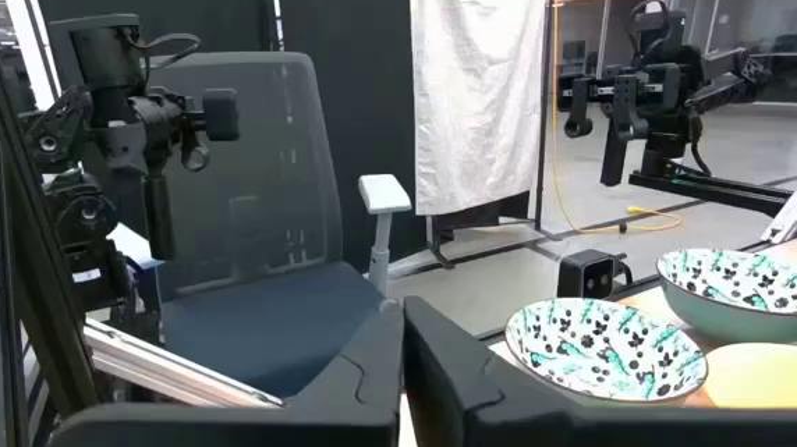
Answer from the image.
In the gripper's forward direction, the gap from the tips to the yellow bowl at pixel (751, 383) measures 12.7 cm.
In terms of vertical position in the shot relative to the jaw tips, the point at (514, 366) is further down.
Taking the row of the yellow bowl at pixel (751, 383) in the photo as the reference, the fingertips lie above it.
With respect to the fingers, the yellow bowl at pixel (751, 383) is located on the right.
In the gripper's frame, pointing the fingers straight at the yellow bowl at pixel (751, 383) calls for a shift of 23.1 cm to the right and 12.1 cm down.
